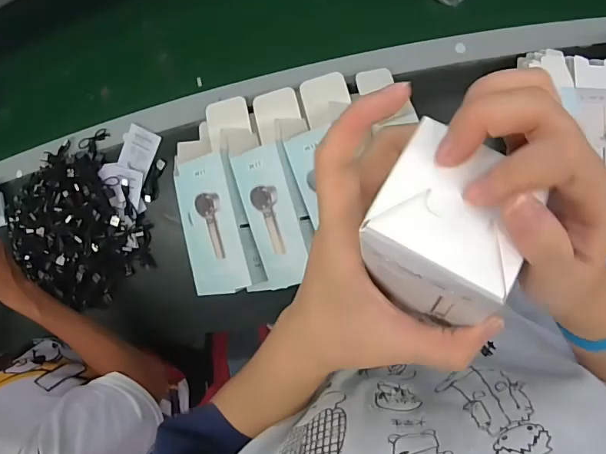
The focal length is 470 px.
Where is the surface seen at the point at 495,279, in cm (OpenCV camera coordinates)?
(6.8, 1.9, 15.7)

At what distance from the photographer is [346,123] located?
0.587 feet

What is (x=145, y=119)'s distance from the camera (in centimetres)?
67.1

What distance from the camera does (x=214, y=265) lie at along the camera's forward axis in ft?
1.824

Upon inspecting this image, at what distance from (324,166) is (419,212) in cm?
4.2

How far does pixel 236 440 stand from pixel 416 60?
19.89 inches

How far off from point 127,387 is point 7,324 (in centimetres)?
45.7

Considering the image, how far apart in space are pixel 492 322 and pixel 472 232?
0.050m

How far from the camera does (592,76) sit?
456 mm

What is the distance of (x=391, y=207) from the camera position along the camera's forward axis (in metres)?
0.173

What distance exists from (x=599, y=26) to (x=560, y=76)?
19.7 cm

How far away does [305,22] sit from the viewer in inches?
24.59

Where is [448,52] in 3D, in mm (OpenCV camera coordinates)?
(192, -235, 583)

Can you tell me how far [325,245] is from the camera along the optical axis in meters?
0.201

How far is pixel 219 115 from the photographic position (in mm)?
576

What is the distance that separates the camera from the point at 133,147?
26.51 inches

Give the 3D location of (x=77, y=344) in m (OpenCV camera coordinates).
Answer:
(-0.324, 0.168, 0.604)
